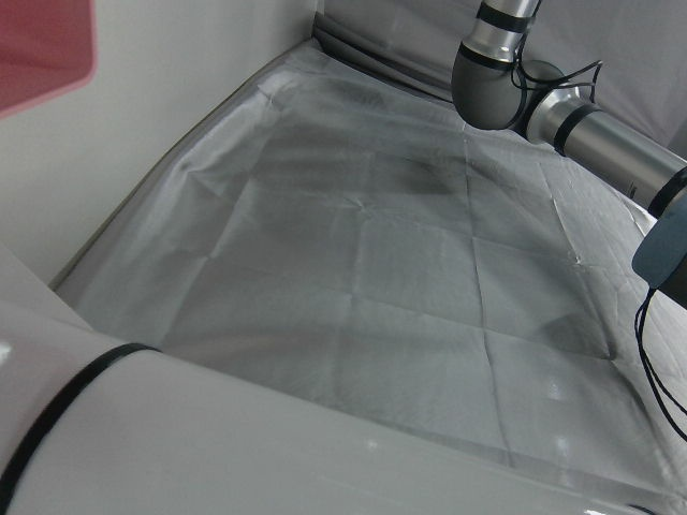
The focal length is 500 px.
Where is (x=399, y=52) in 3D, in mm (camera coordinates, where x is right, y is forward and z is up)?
(139, 1255, 521)

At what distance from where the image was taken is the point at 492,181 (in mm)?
972

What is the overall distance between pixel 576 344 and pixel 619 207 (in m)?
0.499

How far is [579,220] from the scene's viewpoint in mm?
931

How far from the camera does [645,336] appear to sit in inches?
27.50

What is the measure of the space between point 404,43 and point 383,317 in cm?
88.4

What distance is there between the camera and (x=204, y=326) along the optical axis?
532mm

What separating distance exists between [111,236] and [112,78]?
17.5 cm

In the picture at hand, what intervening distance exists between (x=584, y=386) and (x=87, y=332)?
568 millimetres

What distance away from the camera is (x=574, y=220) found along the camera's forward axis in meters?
0.927

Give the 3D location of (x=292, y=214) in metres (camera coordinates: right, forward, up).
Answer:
(-0.077, 0.722, 0.063)

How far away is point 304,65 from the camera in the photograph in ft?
3.634

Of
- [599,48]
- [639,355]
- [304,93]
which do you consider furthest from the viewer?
[599,48]

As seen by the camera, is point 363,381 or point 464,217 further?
point 464,217

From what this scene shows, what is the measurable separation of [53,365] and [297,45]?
1.106 meters

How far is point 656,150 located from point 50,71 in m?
0.779

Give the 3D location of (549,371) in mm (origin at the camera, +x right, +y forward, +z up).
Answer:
(252, 612, -142)

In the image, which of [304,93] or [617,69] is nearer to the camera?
[304,93]

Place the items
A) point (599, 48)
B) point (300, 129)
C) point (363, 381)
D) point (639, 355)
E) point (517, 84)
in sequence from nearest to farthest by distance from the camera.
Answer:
point (363, 381), point (639, 355), point (517, 84), point (300, 129), point (599, 48)

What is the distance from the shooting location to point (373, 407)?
51.1 centimetres

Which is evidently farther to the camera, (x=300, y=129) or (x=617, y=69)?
(x=617, y=69)

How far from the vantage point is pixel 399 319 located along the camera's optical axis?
616mm

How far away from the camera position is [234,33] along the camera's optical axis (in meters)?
0.777
